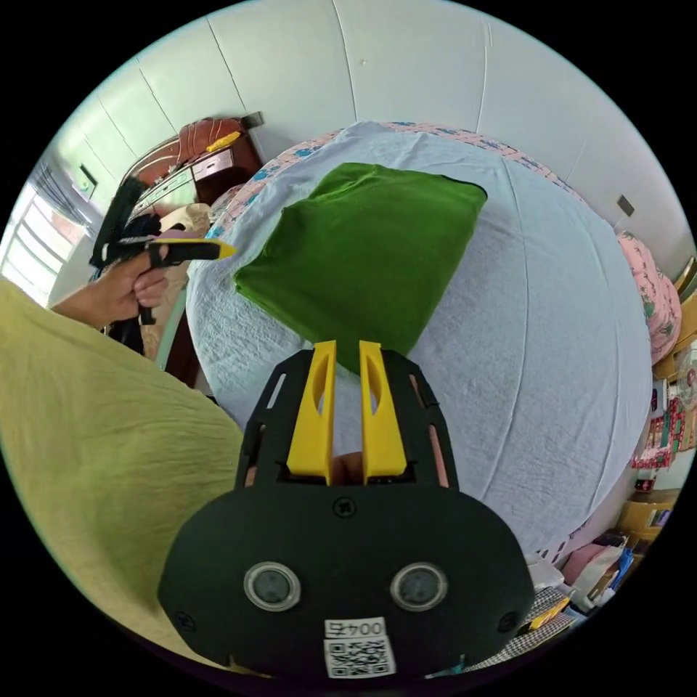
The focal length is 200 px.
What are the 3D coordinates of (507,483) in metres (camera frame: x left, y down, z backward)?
(-0.195, 0.160, -0.167)

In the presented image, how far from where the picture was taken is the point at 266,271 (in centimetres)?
26.9

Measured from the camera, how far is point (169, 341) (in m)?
0.957

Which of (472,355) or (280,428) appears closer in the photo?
(280,428)

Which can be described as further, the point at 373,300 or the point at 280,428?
the point at 373,300

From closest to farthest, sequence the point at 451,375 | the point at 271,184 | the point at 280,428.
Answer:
the point at 280,428, the point at 451,375, the point at 271,184

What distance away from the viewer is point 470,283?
25.0 centimetres

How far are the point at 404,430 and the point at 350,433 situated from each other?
6.49 inches

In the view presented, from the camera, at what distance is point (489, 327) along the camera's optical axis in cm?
22.8

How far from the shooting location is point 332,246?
25.7cm

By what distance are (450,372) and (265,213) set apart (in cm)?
46.6

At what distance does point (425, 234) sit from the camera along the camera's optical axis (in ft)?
0.779

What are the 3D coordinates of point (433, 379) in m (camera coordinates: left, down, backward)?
(-0.100, 0.032, -0.223)

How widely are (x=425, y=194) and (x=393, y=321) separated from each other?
24.0 centimetres

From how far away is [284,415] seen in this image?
0.248 ft

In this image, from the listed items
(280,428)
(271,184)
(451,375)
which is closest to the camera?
(280,428)

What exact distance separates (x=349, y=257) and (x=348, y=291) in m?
0.051

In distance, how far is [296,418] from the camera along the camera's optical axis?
0.075m

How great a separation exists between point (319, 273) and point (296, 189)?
319 mm

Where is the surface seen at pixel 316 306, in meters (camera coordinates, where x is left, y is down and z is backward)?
(0.038, -0.056, -0.243)

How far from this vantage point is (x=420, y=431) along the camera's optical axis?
6.9cm

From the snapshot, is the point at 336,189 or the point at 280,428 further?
the point at 336,189

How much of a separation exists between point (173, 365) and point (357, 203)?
145.6 centimetres
